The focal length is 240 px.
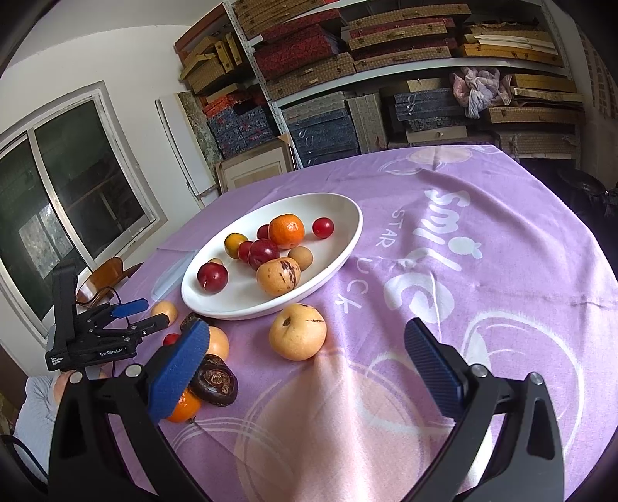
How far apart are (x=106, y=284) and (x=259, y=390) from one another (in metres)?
1.128

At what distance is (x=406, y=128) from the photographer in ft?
3.493

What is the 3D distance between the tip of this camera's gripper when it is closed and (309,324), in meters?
0.052

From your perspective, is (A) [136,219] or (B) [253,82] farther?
(B) [253,82]

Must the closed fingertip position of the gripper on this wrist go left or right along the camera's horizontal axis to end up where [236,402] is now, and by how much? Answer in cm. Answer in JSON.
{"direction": "left", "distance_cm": 6.1}

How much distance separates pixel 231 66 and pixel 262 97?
1.098ft

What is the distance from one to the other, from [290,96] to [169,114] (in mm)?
889

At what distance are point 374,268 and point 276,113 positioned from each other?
1408 millimetres

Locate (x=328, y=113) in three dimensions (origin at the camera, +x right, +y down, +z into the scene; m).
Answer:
(0.129, -0.809, 1.199)

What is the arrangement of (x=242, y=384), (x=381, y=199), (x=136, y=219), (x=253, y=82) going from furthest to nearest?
1. (x=253, y=82)
2. (x=136, y=219)
3. (x=381, y=199)
4. (x=242, y=384)

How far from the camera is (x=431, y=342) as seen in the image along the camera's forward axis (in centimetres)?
8.3

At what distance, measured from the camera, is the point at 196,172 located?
5.074 ft

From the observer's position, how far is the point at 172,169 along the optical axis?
1386 mm

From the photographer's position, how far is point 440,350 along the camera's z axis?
77mm

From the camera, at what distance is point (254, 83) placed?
1.529 metres

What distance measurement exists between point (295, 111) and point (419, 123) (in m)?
0.731

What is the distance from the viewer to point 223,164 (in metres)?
1.589

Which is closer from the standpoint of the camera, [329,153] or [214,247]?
[214,247]

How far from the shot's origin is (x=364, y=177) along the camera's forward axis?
1.546ft

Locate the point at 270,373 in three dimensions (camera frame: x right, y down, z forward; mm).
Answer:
(-31, 104, 187)

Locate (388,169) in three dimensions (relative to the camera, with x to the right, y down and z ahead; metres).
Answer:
(0.178, -0.182, 0.470)

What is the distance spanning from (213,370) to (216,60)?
1859 mm

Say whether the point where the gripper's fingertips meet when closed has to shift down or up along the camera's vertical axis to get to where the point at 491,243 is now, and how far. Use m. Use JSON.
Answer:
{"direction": "up", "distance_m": 0.048}

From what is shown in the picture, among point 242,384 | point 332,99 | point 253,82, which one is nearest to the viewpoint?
point 242,384

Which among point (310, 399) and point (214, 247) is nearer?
point (310, 399)

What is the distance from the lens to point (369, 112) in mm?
1128

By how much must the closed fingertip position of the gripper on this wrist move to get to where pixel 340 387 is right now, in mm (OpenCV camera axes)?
(23, 56, 17)
